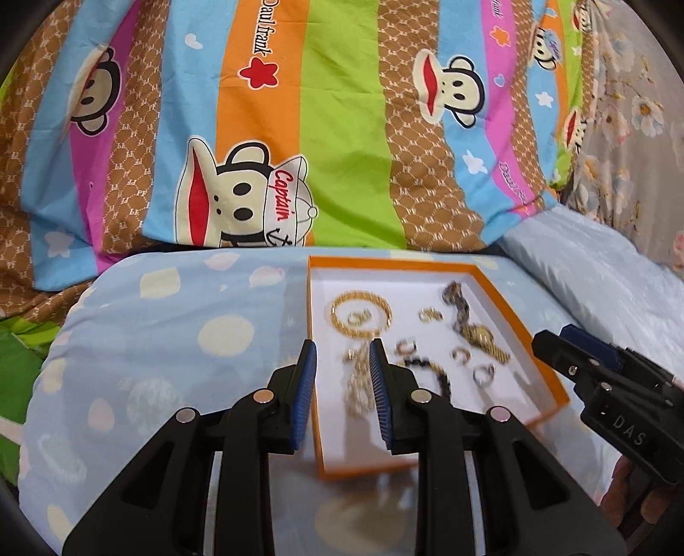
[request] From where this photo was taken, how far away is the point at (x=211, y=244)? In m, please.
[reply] ~0.347 m
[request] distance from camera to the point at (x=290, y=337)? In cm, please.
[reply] ~21.6 cm
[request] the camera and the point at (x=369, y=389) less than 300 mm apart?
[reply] yes
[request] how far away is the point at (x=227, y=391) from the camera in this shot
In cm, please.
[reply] ~16.6 cm
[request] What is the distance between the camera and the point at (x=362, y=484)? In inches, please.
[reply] ~4.9 in
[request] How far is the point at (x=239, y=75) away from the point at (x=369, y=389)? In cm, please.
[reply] ~45.2 cm
